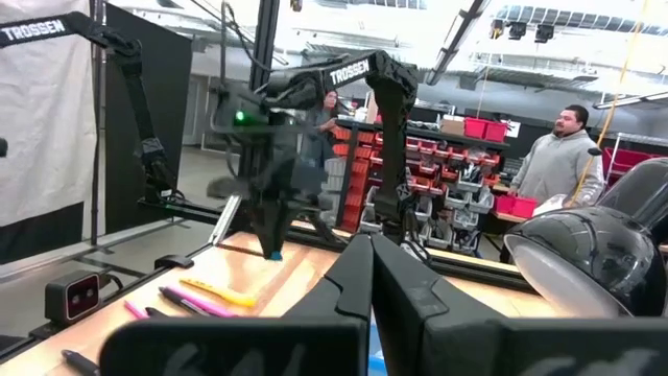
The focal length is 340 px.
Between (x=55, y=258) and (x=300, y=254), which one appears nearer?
(x=300, y=254)

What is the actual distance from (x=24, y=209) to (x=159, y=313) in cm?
209.7

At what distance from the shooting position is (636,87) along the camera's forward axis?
3910 millimetres

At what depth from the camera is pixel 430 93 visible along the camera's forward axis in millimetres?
4377

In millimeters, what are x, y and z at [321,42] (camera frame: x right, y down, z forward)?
(-183, -1948, 4499)

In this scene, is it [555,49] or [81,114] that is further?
[555,49]

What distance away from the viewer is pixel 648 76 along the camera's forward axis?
3.853 m

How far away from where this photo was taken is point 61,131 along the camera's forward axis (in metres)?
1.978

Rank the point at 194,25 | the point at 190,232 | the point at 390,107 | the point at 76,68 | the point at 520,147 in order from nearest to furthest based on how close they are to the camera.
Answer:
the point at 390,107, the point at 76,68, the point at 190,232, the point at 520,147, the point at 194,25

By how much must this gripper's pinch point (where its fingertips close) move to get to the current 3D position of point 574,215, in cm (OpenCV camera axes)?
(20.1, 0.5, 19.0)

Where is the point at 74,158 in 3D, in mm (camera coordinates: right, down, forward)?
(-1622, -194, 2096)

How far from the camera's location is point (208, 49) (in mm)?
4379

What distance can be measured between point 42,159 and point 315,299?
248.9cm

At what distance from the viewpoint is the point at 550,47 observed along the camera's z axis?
383.1cm

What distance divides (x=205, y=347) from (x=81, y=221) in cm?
279.7

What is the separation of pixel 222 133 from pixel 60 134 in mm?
2148

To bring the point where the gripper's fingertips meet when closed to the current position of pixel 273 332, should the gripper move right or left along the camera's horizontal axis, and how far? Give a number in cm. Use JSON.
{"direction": "left", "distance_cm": 1.7}

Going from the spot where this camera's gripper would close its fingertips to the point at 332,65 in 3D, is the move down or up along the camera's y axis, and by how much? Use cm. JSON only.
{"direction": "up", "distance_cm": 21.2}

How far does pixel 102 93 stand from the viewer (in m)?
2.160

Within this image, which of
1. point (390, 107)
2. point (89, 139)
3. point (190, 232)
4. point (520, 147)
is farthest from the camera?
point (520, 147)

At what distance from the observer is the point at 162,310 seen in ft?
1.462

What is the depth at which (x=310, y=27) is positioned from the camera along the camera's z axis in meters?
4.347

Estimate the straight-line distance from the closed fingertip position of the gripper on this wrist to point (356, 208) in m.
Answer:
2.547

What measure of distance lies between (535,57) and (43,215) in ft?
16.062

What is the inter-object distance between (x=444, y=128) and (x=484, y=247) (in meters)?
0.822

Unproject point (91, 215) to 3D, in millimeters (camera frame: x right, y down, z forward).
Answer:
(-1679, 179, 2319)

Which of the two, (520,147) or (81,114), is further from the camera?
(520,147)
